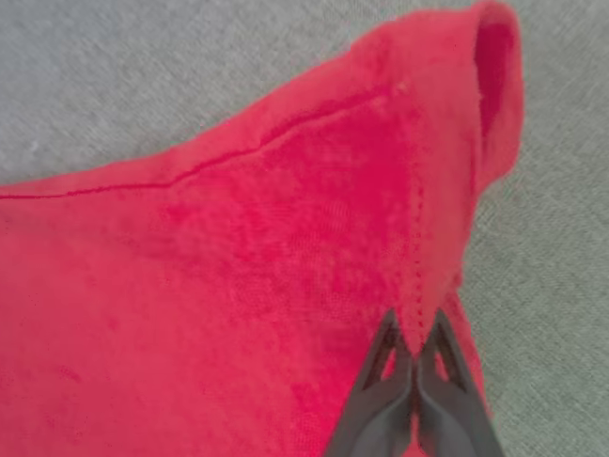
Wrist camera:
the spot at pixel (x=143, y=116) observed depth (cm)	17
the spot at pixel (x=134, y=261) camera distance (cm)	16
camera depth of the spot at pixel (x=81, y=31) (cm)	17
measured depth of the spot at pixel (x=78, y=63) (cm)	17
the spot at pixel (x=275, y=12) camera range (cm)	16
the spot at pixel (x=91, y=203) z-depth (cm)	16
